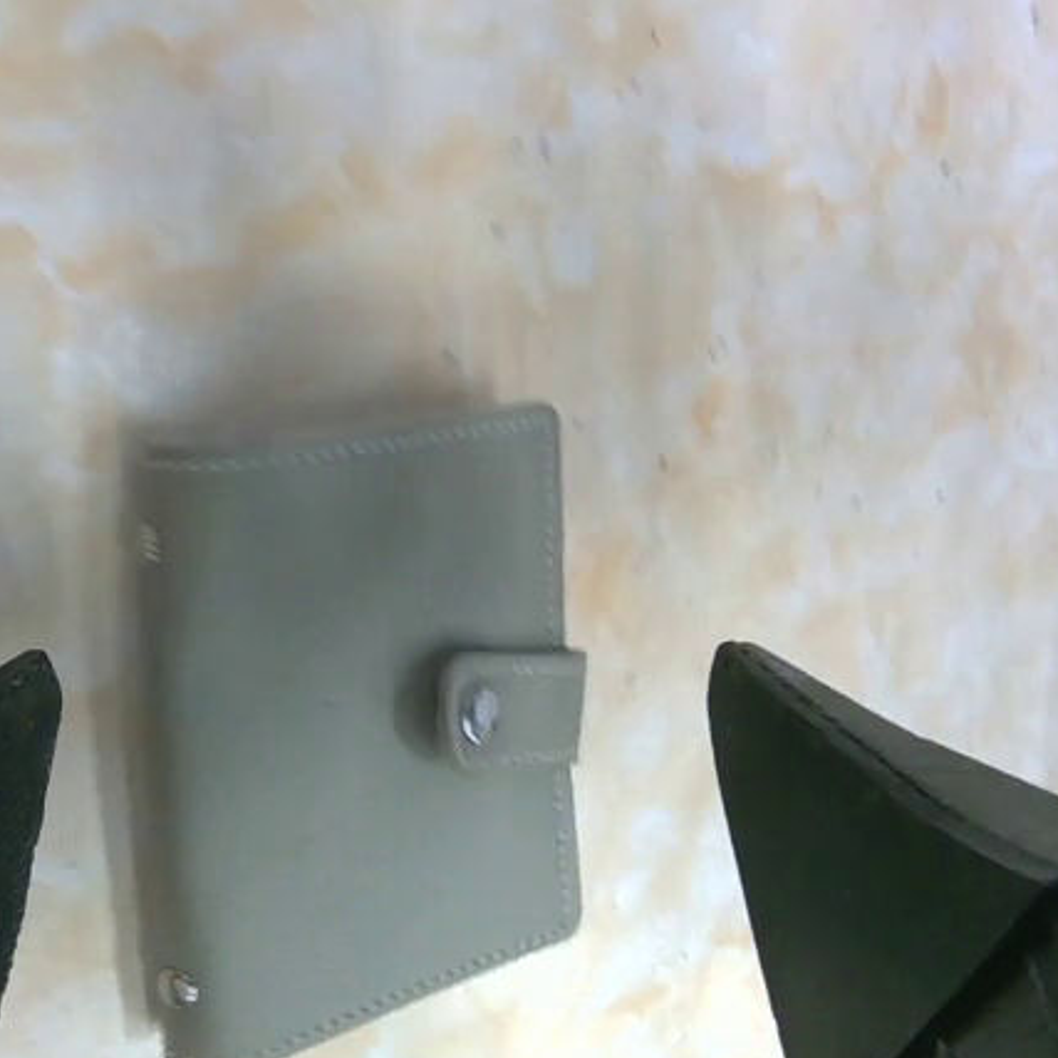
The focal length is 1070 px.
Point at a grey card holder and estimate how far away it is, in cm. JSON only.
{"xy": [362, 667], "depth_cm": 17.8}
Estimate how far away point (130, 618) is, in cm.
17.1
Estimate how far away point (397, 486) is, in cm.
17.6
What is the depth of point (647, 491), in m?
0.236
